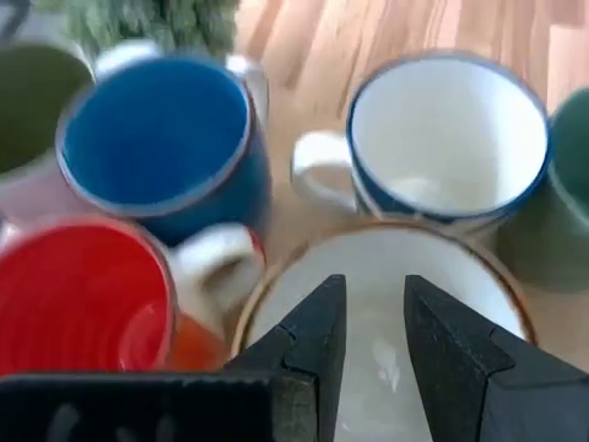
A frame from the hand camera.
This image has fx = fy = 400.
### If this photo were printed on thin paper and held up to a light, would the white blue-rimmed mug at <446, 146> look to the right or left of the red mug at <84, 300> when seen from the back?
Left

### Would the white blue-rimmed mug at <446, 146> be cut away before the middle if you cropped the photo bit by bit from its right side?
Yes

